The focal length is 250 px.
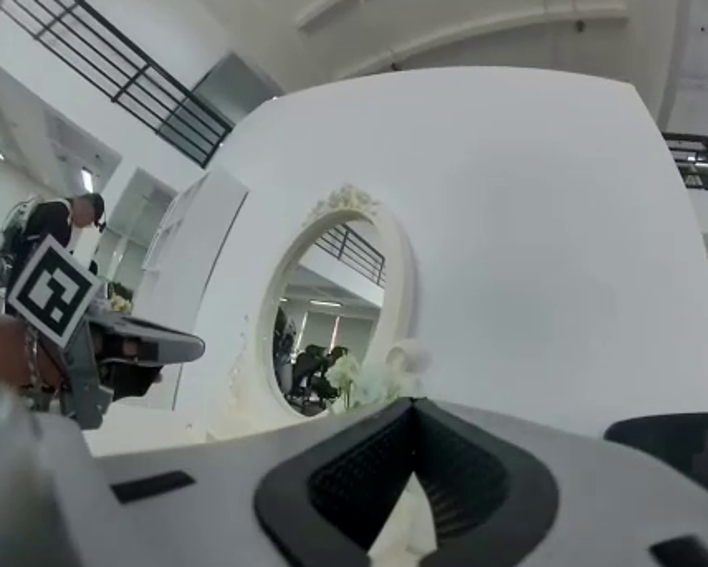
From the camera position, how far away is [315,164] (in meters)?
1.11

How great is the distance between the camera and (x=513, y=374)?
1.230 ft

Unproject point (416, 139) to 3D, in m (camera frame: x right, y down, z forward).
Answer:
(0.196, -0.500, 0.764)

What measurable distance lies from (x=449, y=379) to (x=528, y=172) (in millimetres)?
527

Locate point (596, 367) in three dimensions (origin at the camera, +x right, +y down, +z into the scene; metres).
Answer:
(0.401, 0.153, 0.285)

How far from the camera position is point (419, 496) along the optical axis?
15.37 inches

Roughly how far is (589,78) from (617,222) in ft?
2.01

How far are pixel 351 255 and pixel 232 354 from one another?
2.029 feet

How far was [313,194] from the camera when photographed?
100.1 centimetres

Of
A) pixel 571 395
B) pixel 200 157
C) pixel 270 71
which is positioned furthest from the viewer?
pixel 270 71

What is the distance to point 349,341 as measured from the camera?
63.3 cm

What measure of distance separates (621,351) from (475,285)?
311mm

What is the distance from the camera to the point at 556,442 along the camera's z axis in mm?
55

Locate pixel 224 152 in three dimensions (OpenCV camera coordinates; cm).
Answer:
(-167.3, -157.7, 283.6)

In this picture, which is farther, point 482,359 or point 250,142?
point 250,142

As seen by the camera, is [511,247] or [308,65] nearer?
[511,247]

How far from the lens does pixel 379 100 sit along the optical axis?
104.9 centimetres

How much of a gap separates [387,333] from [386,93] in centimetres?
118.1

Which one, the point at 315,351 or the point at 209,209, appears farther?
the point at 209,209

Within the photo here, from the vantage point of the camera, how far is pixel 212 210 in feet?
4.50

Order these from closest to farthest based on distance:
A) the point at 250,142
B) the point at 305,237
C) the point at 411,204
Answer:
the point at 411,204 < the point at 305,237 < the point at 250,142

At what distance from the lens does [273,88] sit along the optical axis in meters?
4.06

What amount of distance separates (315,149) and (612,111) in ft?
4.05
